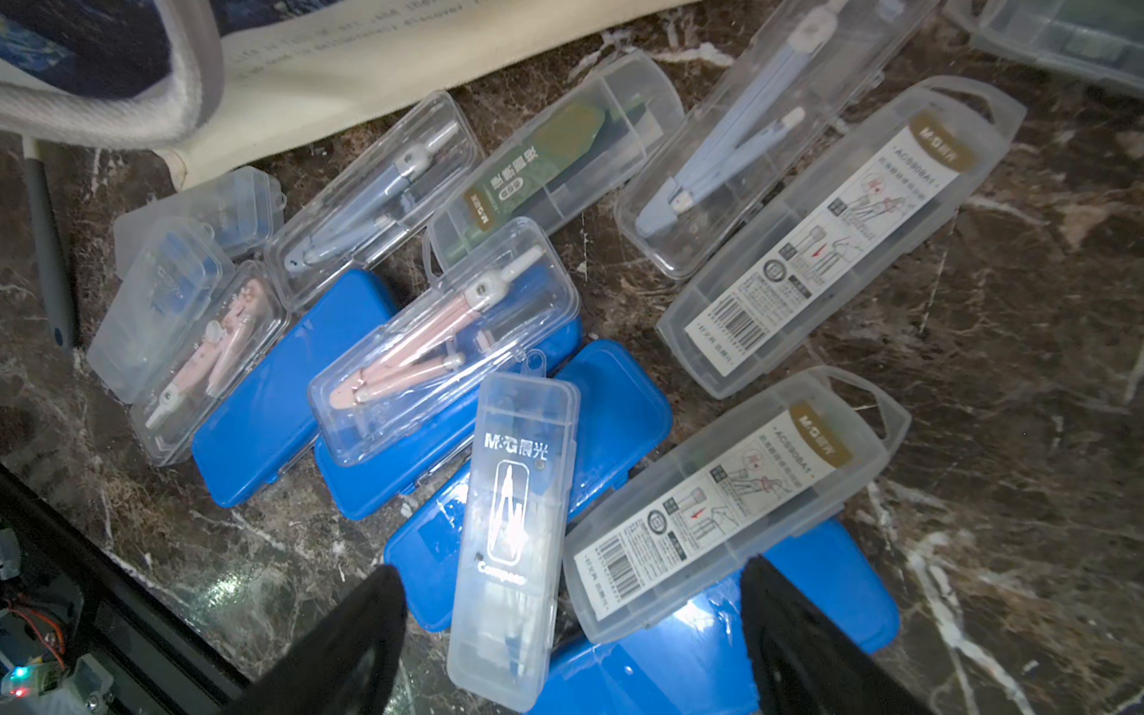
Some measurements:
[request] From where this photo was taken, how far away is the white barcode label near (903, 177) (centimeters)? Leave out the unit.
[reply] 14.3
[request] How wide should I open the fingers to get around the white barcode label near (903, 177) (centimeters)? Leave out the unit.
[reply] 2.4
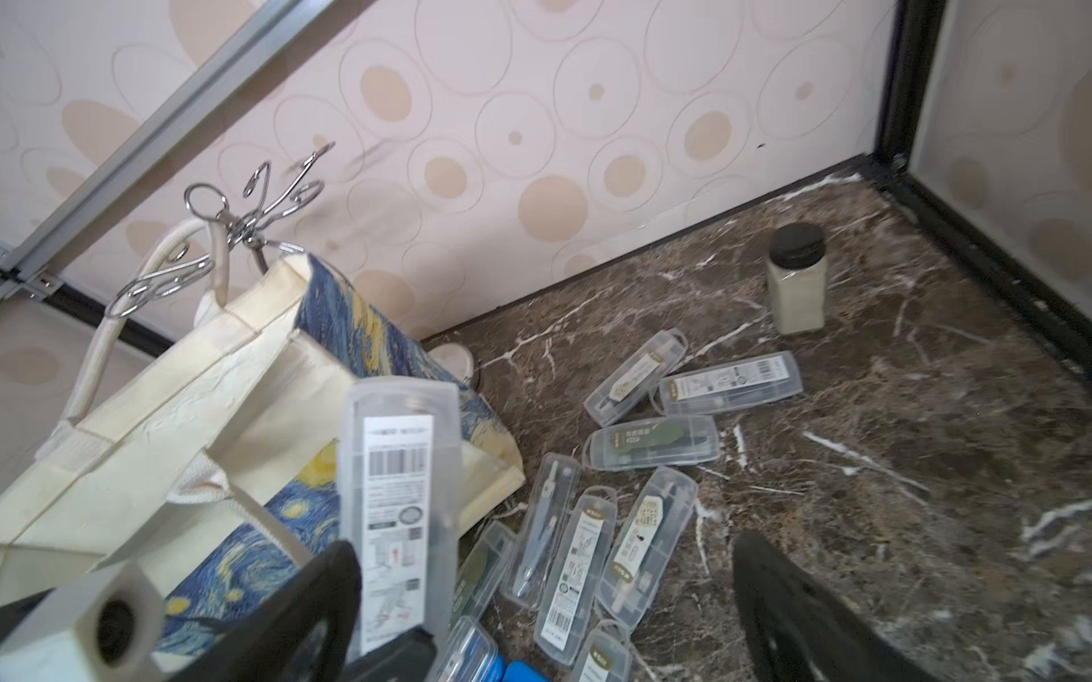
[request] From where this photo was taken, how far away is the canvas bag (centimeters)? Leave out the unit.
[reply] 37.3
